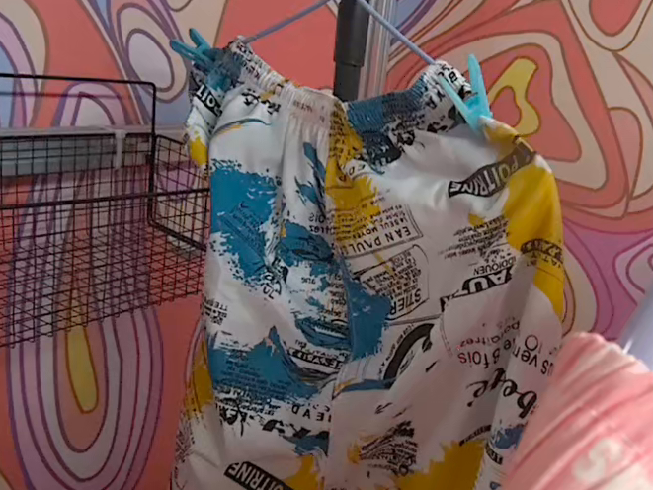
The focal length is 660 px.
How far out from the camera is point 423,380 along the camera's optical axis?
0.46m

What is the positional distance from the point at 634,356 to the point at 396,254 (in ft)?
1.23

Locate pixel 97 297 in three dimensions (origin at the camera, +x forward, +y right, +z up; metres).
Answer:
(0.731, -0.228, -0.056)

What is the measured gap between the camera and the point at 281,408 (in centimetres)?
53.9

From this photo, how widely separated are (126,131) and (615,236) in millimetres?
592

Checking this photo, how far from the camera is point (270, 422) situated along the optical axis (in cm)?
53.6

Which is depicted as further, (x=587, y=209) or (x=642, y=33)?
(x=587, y=209)

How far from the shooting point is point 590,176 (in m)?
0.84

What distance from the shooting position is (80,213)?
0.69 m

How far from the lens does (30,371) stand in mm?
684

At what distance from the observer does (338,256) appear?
53.4 cm

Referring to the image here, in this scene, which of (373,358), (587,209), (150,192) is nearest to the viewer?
(373,358)

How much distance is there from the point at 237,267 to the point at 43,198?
0.778 ft

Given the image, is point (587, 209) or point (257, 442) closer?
point (257, 442)

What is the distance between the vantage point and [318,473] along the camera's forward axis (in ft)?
1.76

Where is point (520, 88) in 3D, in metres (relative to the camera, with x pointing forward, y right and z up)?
(0.884, 0.265, 0.194)

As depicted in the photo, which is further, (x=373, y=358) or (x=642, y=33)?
(x=642, y=33)

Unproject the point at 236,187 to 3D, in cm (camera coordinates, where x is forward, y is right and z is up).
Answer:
(54.1, -6.4, 3.9)

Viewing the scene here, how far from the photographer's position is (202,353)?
1.780 ft

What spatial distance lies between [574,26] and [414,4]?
9.19 inches

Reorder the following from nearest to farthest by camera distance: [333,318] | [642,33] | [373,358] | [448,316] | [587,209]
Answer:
[448,316], [373,358], [333,318], [642,33], [587,209]

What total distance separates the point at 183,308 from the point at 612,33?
61.4 centimetres

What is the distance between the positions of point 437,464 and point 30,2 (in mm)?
488
